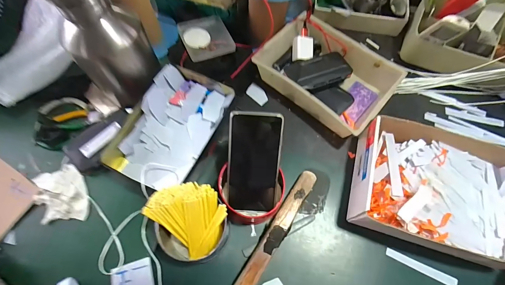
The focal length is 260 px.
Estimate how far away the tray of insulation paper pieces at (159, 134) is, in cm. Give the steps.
Endpoints: (202, 75), (134, 180)
Physical span ≈ 22.1 cm
Apparent span = √((202 - 134)² + (180 - 75)²) = 125 px
Distance from the camera = focal length × physical span / apparent span = 260 × 22.1 / 125 = 46.0 cm
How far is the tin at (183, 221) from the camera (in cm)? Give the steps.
Endpoints: (154, 191), (214, 251)
Physical span ≈ 12.3 cm
Apparent span = √((214 - 154)² + (251 - 191)²) = 85 px
Distance from the camera = focal length × physical span / apparent span = 260 × 12.3 / 85 = 37.6 cm
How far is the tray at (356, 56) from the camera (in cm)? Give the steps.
Endpoints: (273, 36), (379, 113)
Physical span ≈ 26.0 cm
Apparent span = √((379 - 273)² + (113 - 36)²) = 131 px
Distance from the camera = focal length × physical span / apparent span = 260 × 26.0 / 131 = 51.6 cm
